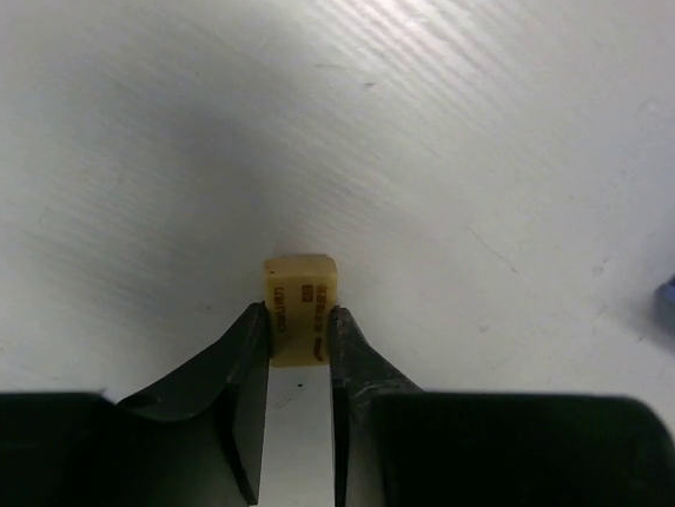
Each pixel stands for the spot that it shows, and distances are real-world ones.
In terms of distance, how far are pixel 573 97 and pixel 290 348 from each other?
11.3 centimetres

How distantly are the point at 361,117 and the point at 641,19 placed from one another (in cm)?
8.1

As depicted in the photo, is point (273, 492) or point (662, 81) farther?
point (273, 492)

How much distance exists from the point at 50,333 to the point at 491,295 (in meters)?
0.150

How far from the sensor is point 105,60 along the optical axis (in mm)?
117

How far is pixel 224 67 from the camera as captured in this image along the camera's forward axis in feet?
0.398

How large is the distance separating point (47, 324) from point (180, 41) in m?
0.099

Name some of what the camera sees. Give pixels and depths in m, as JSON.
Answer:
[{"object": "small tan rectangular eraser block", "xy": [299, 290], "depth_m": 0.137}]

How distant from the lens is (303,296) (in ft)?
0.451

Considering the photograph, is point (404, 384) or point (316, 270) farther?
point (316, 270)

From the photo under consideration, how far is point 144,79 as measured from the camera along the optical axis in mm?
120

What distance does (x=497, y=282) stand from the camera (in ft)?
0.531

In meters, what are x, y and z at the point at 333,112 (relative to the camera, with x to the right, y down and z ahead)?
(-0.001, -0.039, 0.130)

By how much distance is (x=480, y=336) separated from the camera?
0.561ft

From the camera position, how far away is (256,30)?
11.9 cm

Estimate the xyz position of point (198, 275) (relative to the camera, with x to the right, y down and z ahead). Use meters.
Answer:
(-0.044, 0.007, 0.146)

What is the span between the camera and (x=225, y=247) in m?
0.143

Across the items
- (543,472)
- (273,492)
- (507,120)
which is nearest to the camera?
(543,472)
